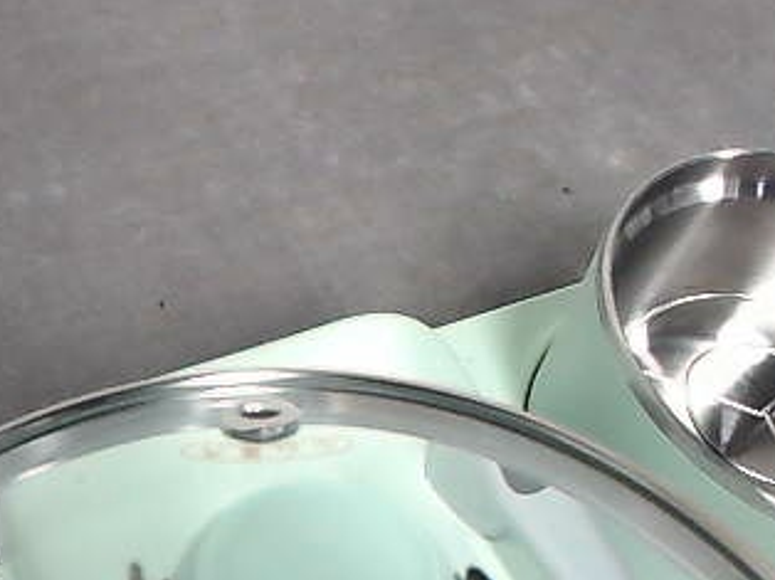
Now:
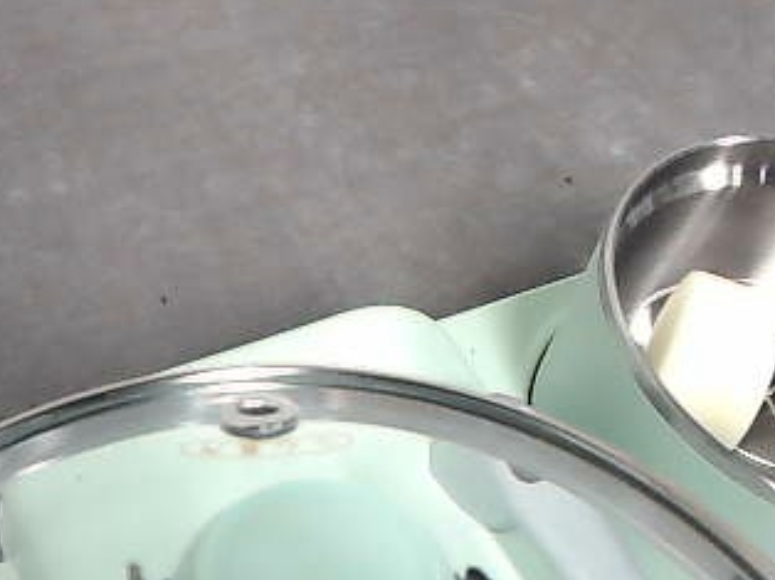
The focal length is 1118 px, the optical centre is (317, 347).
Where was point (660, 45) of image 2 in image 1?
[658, 57]
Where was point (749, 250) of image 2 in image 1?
[746, 262]
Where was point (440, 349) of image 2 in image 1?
[438, 355]
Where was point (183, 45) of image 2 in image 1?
[184, 50]
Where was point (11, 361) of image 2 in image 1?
[8, 364]
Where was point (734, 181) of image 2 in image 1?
[732, 193]
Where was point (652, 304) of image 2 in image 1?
[648, 316]
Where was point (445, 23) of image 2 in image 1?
[445, 32]
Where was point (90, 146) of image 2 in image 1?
[89, 150]
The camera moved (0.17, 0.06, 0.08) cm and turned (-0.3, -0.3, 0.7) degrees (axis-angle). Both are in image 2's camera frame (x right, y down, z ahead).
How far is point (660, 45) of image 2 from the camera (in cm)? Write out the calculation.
In image 1: (658, 57)
Lens distortion: small
Without the rotation = (658, 57) rotated by (0.3, 0.3, -0.7) degrees = (661, 46)
Shift in x = 661 − 660 = 1 px, too small to triangulate
Depth ≈ 64.7 cm
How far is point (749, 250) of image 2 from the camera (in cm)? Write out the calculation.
In image 1: (746, 262)
Lens distortion: small
Without the rotation = (746, 262) rotated by (0.3, 0.3, -0.7) degrees = (752, 251)
Shift in x = 752 − 749 = 3 px, too small to triangulate
Depth ≈ 41.2 cm
